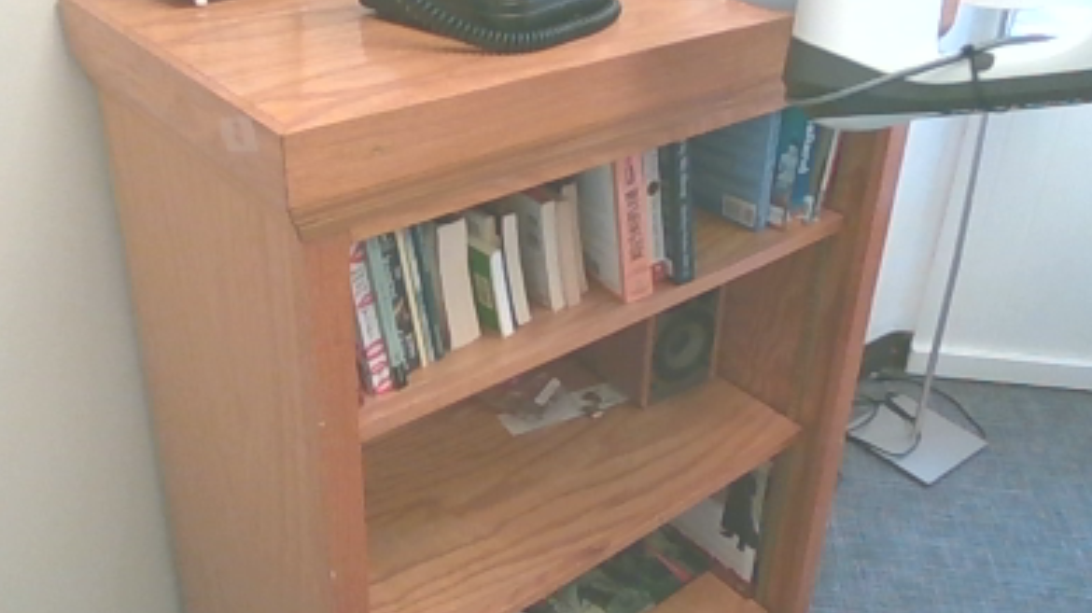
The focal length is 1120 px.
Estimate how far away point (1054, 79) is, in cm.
68.2
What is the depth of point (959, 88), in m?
0.71
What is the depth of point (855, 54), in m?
0.74
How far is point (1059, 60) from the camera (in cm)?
67.9
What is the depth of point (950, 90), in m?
0.72
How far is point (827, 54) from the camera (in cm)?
74.9
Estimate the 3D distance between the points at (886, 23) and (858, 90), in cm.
4.7
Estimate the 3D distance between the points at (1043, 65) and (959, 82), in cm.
5.1
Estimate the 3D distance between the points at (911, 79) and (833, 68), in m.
0.05
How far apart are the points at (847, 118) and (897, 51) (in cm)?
5.6
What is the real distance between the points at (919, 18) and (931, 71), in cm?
4.1
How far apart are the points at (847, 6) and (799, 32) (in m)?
0.04
